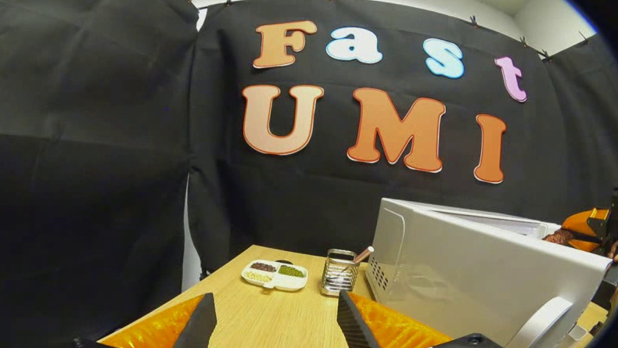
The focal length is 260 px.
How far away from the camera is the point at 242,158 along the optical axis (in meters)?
0.927

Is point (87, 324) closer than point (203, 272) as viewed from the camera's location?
Yes

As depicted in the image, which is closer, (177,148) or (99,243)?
(99,243)

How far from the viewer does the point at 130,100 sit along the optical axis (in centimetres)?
59.7

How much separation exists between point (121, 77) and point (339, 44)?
0.817m

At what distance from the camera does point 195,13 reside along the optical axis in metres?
0.870

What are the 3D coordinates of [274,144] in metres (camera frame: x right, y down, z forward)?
(-0.126, -0.125, 0.908)

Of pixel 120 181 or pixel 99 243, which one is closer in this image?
pixel 99 243

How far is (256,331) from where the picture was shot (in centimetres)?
31.2

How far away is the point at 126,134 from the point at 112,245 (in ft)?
1.255

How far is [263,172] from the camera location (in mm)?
913

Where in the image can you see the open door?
(476, 276)

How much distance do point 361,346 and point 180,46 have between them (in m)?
1.141

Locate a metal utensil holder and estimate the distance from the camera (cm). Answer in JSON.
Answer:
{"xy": [339, 272], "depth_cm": 52.4}

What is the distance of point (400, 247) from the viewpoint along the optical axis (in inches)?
17.16

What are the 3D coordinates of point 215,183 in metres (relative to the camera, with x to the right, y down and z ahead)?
(-0.381, 0.041, 0.970)

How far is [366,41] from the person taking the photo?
2.937 ft

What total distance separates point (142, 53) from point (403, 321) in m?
0.962

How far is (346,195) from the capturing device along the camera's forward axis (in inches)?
33.94
